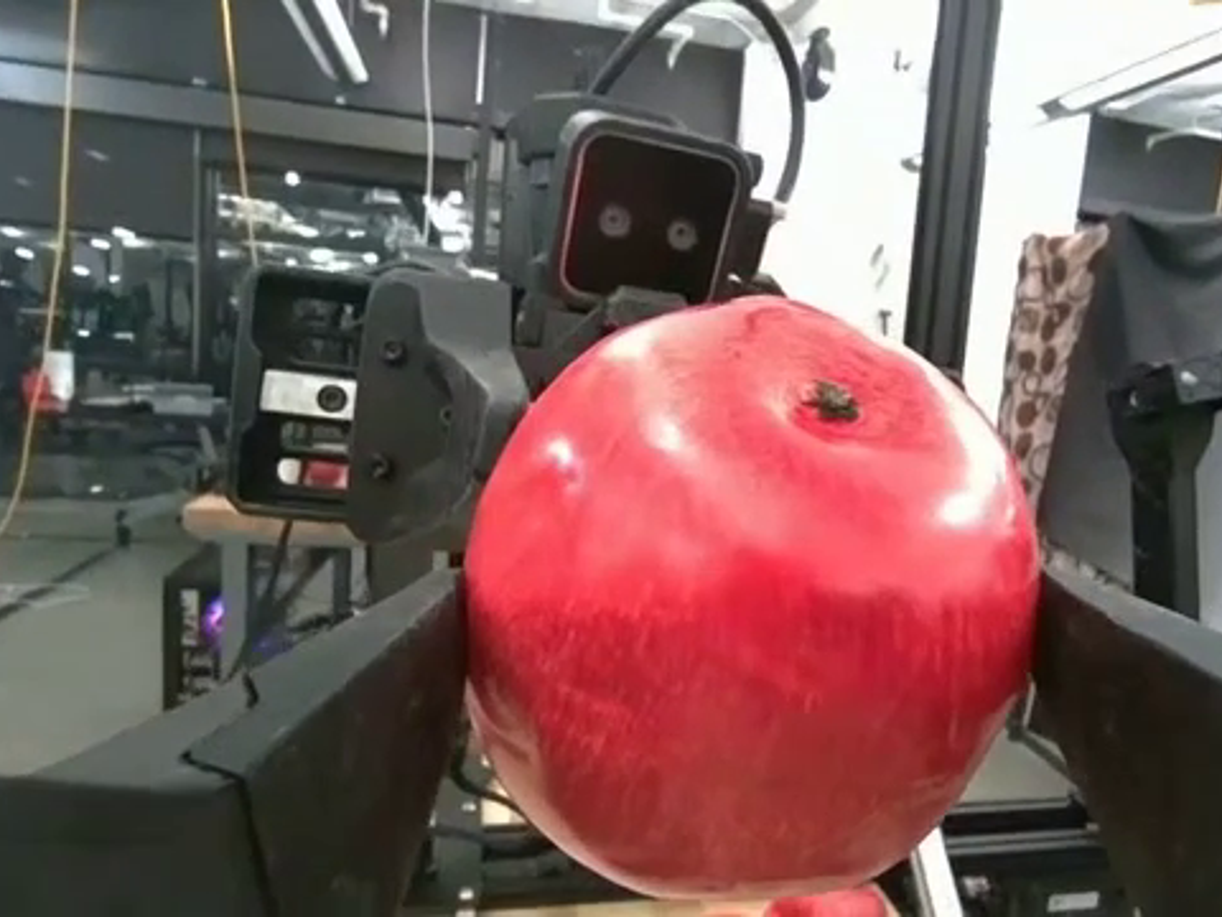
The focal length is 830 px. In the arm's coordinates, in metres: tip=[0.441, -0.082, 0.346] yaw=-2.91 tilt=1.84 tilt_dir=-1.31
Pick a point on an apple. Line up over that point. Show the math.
Apple: pixel (752, 599)
Going straight down, the gripper lands at: (743, 610)
Gap right in the image ≈ -0.002 m
Gap up in the image ≈ -0.022 m
Image right, in the arm's axes = (cos(yaw), sin(yaw)) = (cos(-2.91), sin(-2.91)) = (-0.973, -0.230)
Image up, in the arm's axes = (-sin(yaw), cos(yaw)) = (0.230, -0.973)
Move = gap right × image right + gap up × image up = -0.002 × (-0.973, -0.230) + (-0.022) × (0.230, -0.973) = (-0.003, 0.022) m
Target = tip + move = (0.441, -0.082) + (-0.003, 0.022) = (0.438, -0.060) m
Length of the move = √((-0.003)² + 0.022²) = 0.022 m
Lined up before moving (within 0.02 m)? 0.022 ≥ 0.02, so no
